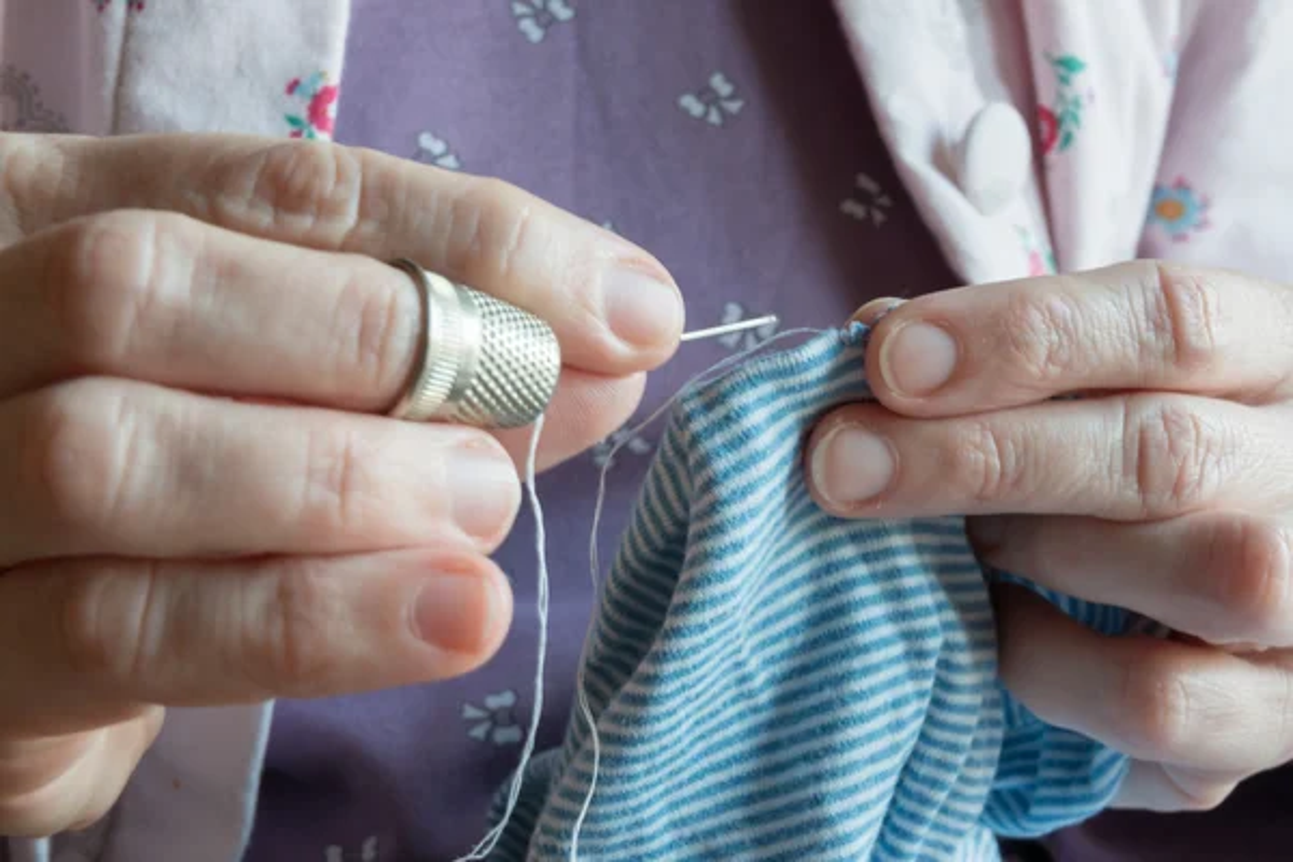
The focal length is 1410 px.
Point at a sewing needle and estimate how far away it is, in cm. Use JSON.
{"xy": [729, 328], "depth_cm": 17.0}
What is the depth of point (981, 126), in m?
0.218
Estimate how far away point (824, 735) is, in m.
0.169
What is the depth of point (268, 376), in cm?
13.6
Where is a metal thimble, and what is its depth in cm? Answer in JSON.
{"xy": [477, 358], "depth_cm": 14.0}
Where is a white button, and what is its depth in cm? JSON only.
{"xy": [994, 158], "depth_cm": 21.7}
